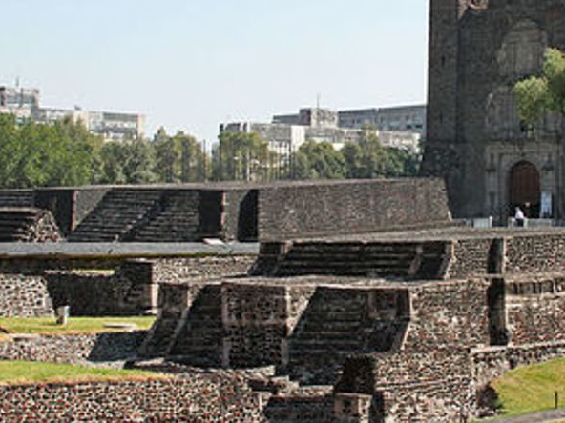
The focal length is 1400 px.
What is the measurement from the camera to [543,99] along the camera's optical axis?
54988 millimetres

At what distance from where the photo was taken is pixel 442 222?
4234cm

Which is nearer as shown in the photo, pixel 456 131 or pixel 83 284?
pixel 83 284

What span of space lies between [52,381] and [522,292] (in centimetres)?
1064

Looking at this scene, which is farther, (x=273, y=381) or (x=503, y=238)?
(x=503, y=238)

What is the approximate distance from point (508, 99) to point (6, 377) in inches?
1967

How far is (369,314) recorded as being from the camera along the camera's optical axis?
75.9 ft

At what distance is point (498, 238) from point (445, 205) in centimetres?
1626

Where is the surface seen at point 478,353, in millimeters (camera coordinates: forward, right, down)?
(23416, 3279, 2391)

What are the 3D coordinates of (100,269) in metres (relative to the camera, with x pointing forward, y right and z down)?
(32.28, -4.09, 1.30)

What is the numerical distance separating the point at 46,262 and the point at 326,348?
10.6 m

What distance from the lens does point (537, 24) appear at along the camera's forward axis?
6408 cm

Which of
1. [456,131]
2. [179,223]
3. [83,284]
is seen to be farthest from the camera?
[456,131]

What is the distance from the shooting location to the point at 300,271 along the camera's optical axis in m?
27.2

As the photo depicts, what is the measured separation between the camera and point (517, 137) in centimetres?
6441

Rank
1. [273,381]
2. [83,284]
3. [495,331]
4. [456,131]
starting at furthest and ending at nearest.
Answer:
[456,131] > [83,284] > [495,331] > [273,381]

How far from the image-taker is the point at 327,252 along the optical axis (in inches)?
1067

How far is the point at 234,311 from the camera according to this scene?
23821 mm

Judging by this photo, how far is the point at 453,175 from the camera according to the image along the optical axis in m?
67.2

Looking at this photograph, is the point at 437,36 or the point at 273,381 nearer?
the point at 273,381

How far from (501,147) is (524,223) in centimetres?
1244

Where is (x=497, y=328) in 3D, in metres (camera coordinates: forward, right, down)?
(24.94, 3.84, 2.09)

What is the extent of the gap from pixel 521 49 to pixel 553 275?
1571 inches
